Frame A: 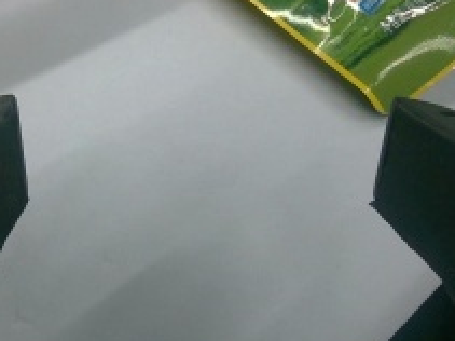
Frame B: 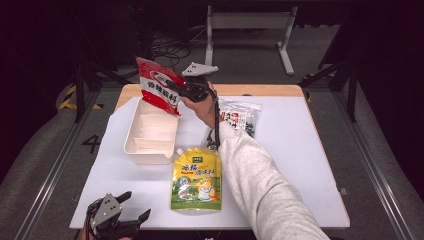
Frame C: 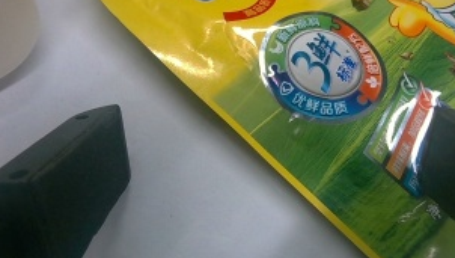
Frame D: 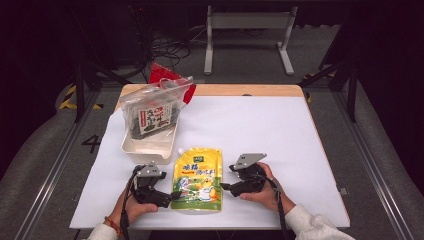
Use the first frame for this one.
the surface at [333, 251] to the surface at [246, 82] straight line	6.7 centimeters
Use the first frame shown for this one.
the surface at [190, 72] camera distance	17.0 centimeters
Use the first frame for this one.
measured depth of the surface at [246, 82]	17.0 centimeters
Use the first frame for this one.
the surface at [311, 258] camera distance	13.7 centimeters
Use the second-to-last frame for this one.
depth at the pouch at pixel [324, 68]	10.5 centimeters
